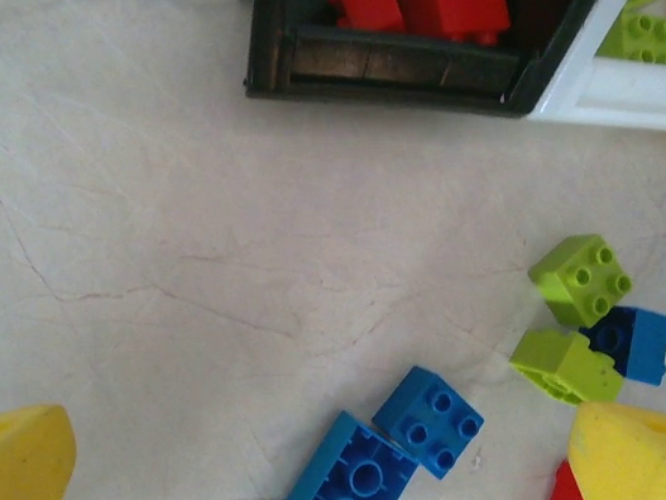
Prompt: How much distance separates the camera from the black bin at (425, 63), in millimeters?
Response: 186 mm

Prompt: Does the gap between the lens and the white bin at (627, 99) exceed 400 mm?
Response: nope

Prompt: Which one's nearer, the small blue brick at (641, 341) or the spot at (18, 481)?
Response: the spot at (18, 481)

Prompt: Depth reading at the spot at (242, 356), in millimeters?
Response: 202 mm

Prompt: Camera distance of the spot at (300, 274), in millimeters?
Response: 210 mm

